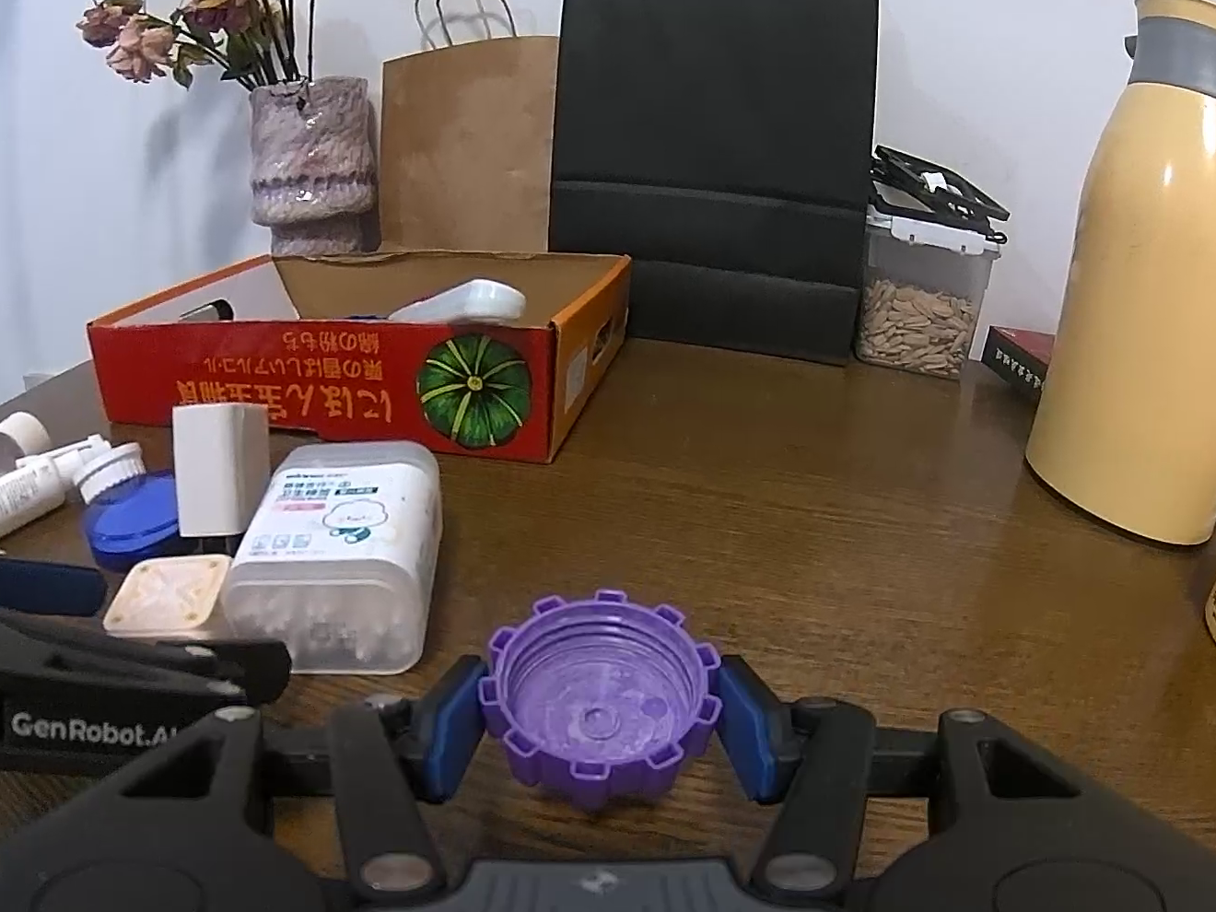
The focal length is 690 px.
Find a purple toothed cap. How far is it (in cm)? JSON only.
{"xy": [601, 701], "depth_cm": 14.2}
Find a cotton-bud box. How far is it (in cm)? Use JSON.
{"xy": [342, 545], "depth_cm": 19.4}
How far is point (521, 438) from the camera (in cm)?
33.2
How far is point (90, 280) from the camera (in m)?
0.85
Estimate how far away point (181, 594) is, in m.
0.18
